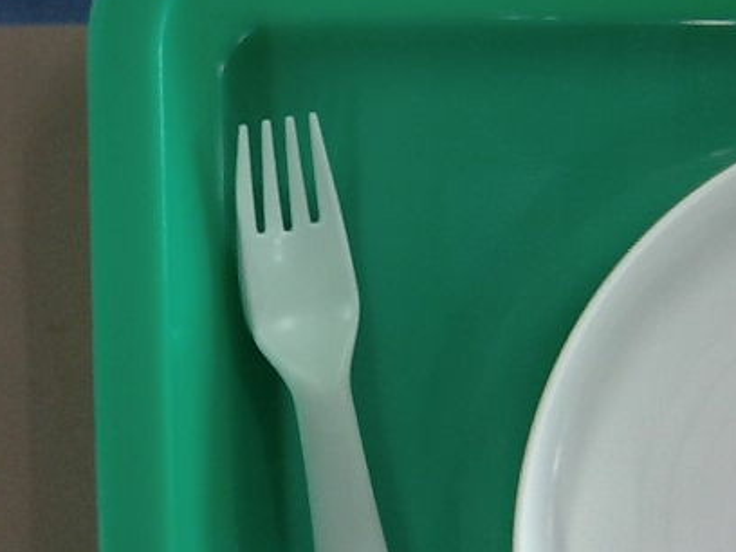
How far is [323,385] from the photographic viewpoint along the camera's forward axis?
0.193m

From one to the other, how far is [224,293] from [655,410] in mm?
100

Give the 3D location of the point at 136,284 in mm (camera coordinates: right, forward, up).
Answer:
(-46, 176, -2)

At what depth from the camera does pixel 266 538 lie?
20.3 centimetres

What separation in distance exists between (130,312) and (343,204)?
0.174ft

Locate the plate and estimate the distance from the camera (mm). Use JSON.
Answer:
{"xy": [724, 437], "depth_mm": 201}

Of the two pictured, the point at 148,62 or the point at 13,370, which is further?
the point at 13,370

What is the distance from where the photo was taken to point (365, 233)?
20.1 centimetres

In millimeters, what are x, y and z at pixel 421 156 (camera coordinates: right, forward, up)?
(12, 202, 28)

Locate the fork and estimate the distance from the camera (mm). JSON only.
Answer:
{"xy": [316, 401], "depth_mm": 193}

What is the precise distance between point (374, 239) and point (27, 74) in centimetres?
8.9

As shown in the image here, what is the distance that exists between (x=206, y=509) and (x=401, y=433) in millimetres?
46

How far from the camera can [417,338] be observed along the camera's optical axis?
8.01 inches

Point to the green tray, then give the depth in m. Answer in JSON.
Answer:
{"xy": [152, 347], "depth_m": 0.177}

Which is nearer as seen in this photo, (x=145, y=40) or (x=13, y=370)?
(x=145, y=40)

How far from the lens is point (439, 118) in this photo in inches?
7.93

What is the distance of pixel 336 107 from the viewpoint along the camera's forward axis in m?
0.200

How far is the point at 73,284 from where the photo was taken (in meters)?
0.208

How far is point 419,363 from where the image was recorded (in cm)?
20.4
